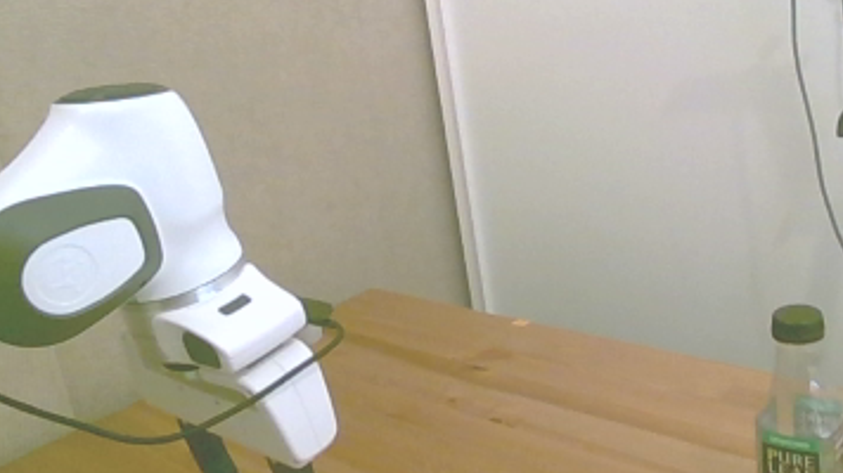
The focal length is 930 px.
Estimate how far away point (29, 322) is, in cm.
50.9
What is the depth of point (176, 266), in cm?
58.6
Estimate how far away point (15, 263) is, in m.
0.498
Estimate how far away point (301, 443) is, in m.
0.593
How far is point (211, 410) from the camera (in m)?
0.649
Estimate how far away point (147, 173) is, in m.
0.565
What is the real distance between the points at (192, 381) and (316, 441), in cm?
11.5
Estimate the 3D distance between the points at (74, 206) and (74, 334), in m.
0.074
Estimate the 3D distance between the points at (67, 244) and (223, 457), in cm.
26.7
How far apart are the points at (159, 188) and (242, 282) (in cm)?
8.8
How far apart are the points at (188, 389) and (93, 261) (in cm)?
17.0
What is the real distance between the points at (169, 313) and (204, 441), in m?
0.153
